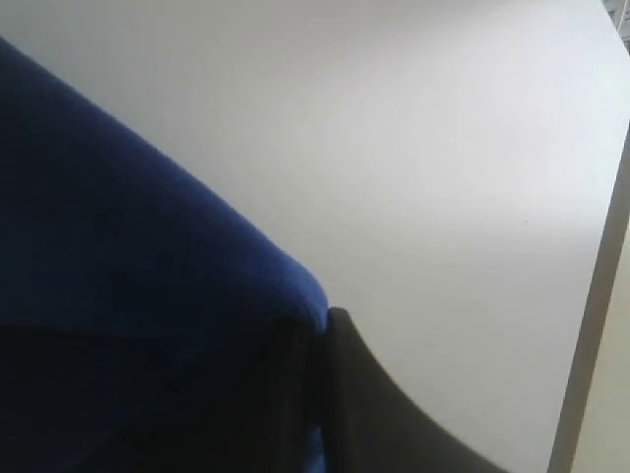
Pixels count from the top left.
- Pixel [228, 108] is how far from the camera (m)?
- about 0.206 m
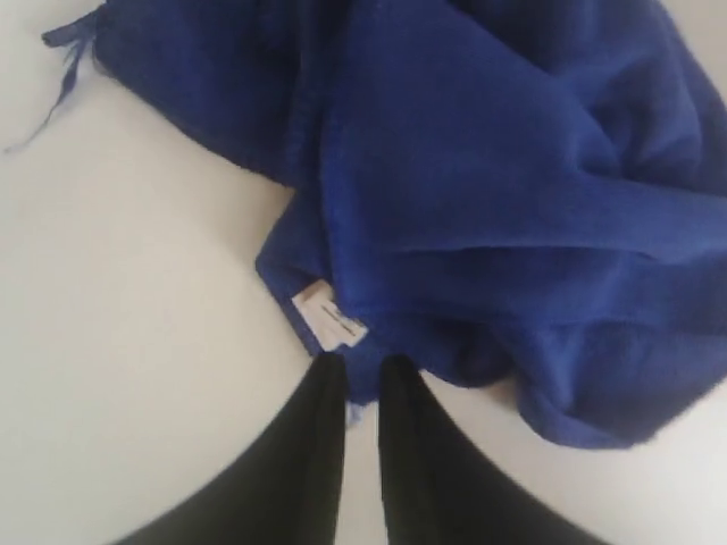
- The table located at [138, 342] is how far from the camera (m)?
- about 0.204 m
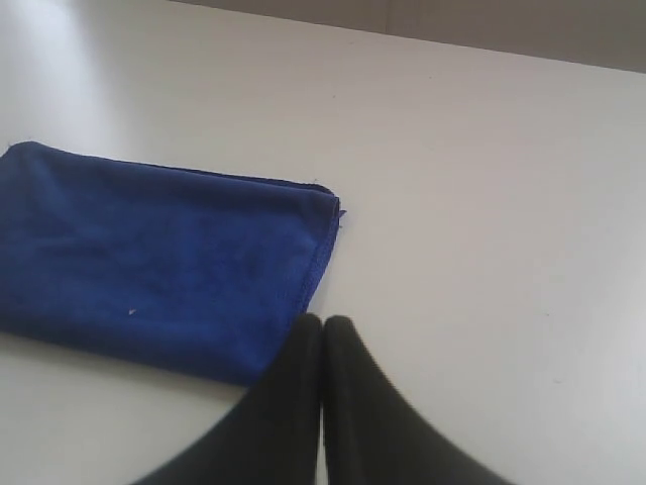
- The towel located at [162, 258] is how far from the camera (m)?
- about 0.354 m
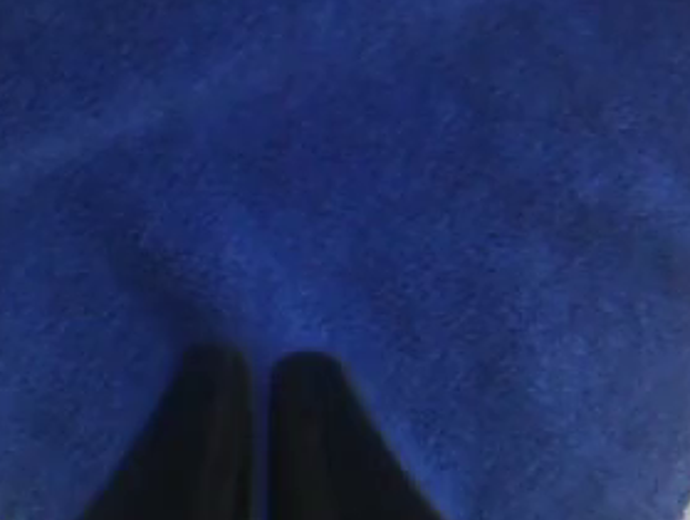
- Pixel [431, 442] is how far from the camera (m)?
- about 0.208 m
